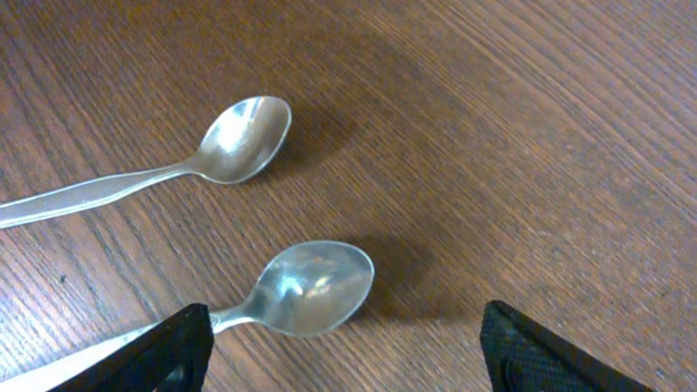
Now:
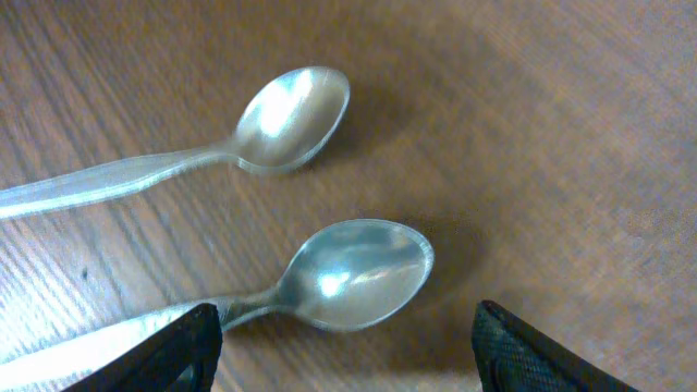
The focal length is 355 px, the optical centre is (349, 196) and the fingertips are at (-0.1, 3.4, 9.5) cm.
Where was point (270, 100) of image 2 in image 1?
[226, 125]
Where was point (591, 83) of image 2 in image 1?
[504, 102]
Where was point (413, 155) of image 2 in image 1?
[353, 166]
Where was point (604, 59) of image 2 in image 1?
[514, 82]
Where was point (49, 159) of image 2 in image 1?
[31, 179]
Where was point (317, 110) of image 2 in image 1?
[265, 132]
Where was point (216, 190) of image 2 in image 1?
[181, 200]
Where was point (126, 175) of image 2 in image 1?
[101, 192]
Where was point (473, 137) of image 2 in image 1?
[405, 149]
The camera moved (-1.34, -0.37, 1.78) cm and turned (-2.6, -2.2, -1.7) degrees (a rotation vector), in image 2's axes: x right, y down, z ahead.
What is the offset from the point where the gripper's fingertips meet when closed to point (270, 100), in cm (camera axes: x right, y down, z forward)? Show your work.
Same point in image 1: (226, 125)
Lens distortion: small
With the camera's turn undone = (226, 125) rotated by (2.6, 2.2, 1.7) degrees = (242, 106)
Parallax in x = 242 - 270 = -28 px
Pixels from centre = 242 - 349 = -107 px
Depth = (focal length · move right - pixels from centre · move ahead) / parallax = (355 · (-1.34) - (-107) · 1.78) / (-28) = (-475.7 - (-190.46)) / (-28) = -285.24 / (-28) = 10.2 cm
Right of the camera = (x - centre x) · depth / focal length = (270 - 349) · 10.2 / 355 = -2.3 cm
Down from the camera = (y - centre y) · depth / focal length = (100 - 196) · 10.2 / 355 = -2.8 cm
Offset = (right, down, depth) - fingertips = (-2.3, -2.8, 10.2) - (-0.1, 3.4, 9.5) = (-2.2, -6.2, 0.7) cm
Would closing now pinch that exact spot? no
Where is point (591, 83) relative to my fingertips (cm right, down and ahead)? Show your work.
Same point in image 1: (504, 102)
Lens distortion: small
With the camera's turn undone = (504, 102) rotated by (2.6, 2.2, 1.7) degrees = (526, 88)
Parallax in x = 526 - 591 = -65 px
Pixels from centre = 526 - 349 = 177 px
Depth = (focal length · move right - pixels from centre · move ahead) / parallax = (355 · (-1.34) - 177 · 1.78) / (-65) = (-475.7 - 315.06) / (-65) = -790.76 / (-65) = 12.2 cm
Right of the camera = (x - centre x) · depth / focal length = (591 - 349) · 12.2 / 355 = 8.3 cm
Down from the camera = (y - centre y) · depth / focal length = (83 - 196) · 12.2 / 355 = -3.9 cm
Offset = (right, down, depth) - fingertips = (8.3, -3.9, 12.2) - (-0.1, 3.4, 9.5) = (8.4, -7.3, 2.7) cm
Would closing now pinch that exact spot? no
